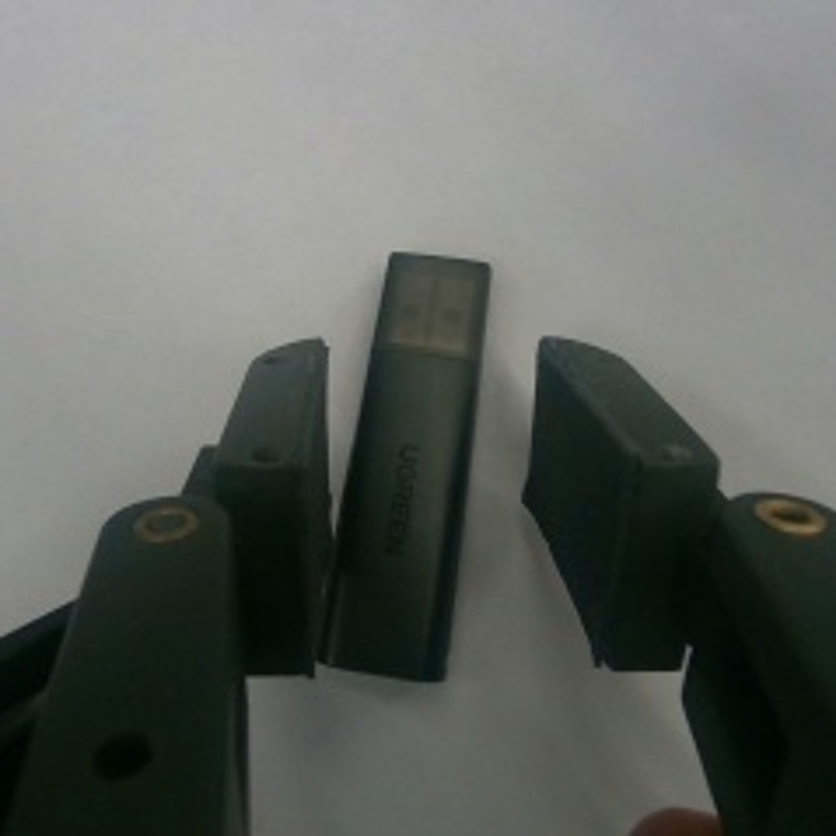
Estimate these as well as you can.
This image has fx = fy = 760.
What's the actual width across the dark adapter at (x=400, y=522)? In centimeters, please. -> I'd say 1.6 cm.
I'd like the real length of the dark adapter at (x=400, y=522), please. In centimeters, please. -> My estimate is 6.0 cm.
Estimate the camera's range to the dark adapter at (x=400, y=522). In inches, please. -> The dark adapter at (x=400, y=522) sits about 4.2 in away.
